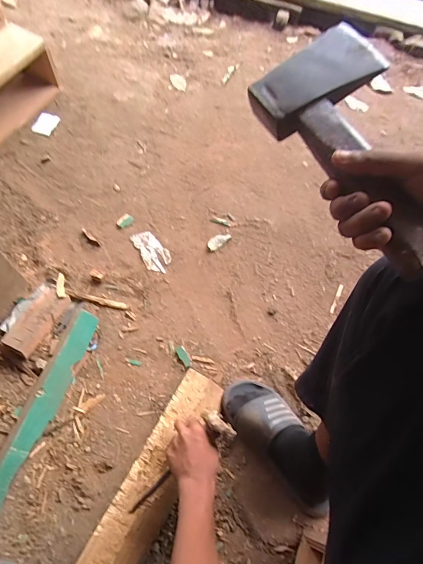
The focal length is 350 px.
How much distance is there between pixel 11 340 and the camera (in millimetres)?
692

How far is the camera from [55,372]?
2.252 ft

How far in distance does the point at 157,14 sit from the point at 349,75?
4.573ft

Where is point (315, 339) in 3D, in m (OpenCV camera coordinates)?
(0.230, 0.133, 0.789)

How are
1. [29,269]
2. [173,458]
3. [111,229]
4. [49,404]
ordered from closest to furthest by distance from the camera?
[173,458]
[49,404]
[29,269]
[111,229]

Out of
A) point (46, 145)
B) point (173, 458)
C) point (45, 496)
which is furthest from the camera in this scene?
point (46, 145)

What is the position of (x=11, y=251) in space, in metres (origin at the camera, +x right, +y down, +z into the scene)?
(-0.503, -0.073, 0.853)

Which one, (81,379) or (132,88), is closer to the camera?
(81,379)

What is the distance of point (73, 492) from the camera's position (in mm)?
601

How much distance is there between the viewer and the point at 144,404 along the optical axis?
0.691 m

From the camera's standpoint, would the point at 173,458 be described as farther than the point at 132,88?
No

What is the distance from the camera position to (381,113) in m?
1.155

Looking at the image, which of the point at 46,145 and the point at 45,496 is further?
the point at 46,145

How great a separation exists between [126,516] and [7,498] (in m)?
0.231

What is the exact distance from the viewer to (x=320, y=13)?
1360 millimetres

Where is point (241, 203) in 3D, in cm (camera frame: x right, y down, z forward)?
(7.7, -20.8, 96.8)

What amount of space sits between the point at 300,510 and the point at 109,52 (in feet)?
4.811

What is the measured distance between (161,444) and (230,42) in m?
1.395

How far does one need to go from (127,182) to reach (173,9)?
88.3 centimetres

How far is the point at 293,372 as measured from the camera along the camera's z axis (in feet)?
2.417

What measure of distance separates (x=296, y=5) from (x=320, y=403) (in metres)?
1.453

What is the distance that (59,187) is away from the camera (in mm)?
975

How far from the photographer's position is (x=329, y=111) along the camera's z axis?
0.321 m
